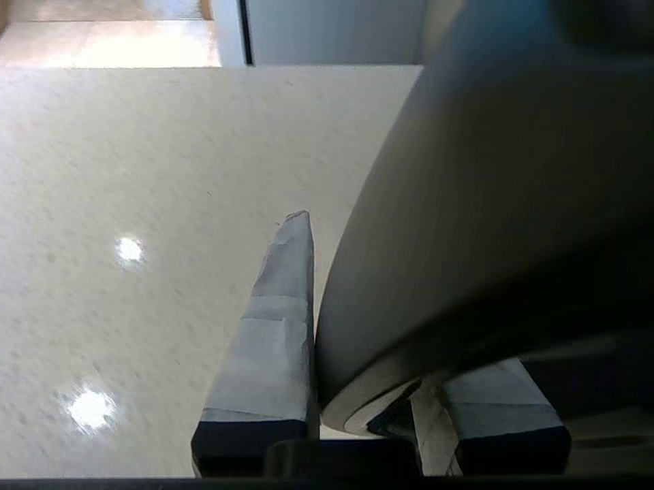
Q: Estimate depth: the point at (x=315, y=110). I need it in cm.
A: 40.0
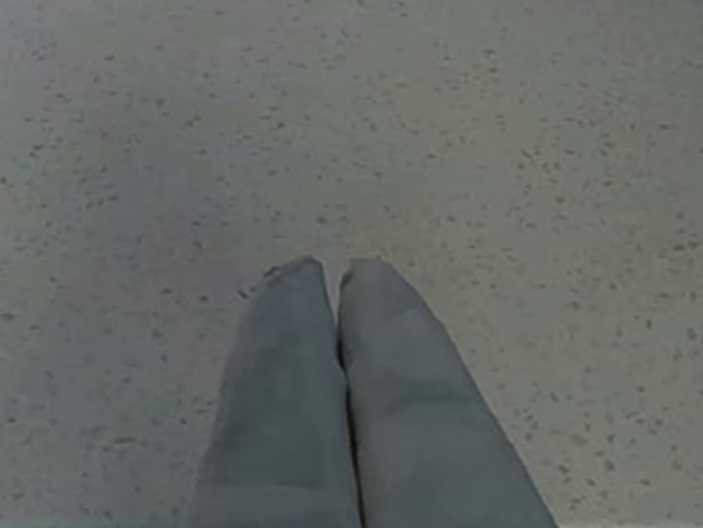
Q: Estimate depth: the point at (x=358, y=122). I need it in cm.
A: 46.2
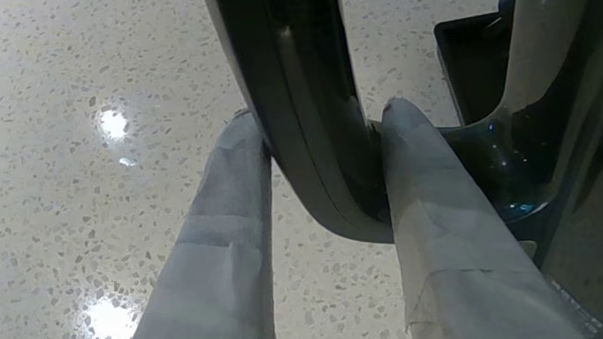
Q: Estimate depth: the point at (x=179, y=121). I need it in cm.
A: 29.7
